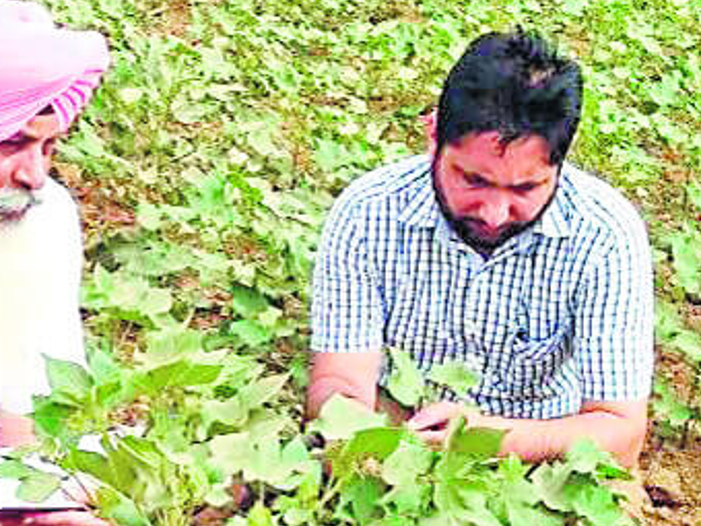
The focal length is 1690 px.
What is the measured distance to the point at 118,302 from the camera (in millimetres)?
2378

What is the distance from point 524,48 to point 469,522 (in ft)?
2.73

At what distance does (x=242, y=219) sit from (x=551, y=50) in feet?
3.79

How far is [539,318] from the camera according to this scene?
307 centimetres

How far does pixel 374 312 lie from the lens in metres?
3.08

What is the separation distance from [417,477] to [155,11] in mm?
4507

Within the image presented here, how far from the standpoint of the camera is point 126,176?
4413mm

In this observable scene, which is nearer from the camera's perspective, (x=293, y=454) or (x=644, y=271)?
(x=293, y=454)

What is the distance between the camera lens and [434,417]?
108 inches

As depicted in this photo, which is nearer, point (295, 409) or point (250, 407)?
point (250, 407)

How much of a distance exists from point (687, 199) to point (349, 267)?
6.10 feet

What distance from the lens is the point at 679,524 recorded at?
357 cm

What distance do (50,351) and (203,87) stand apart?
6.64 ft

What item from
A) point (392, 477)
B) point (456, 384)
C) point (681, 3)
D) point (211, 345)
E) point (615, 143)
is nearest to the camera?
point (392, 477)

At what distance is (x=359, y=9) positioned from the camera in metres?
6.76

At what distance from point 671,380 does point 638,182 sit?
0.82m

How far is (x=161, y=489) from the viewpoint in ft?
6.06

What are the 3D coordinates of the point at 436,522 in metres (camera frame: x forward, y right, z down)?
(2.33, 0.12, 0.35)

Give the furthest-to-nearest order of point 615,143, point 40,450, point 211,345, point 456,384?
1. point 615,143
2. point 211,345
3. point 456,384
4. point 40,450

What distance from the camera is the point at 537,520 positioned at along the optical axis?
242 cm

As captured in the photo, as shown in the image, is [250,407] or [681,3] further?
[681,3]

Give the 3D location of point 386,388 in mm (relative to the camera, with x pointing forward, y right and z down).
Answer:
(2978, 62, 219)

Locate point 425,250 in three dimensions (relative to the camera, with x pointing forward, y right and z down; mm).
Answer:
(3060, 132, -22)
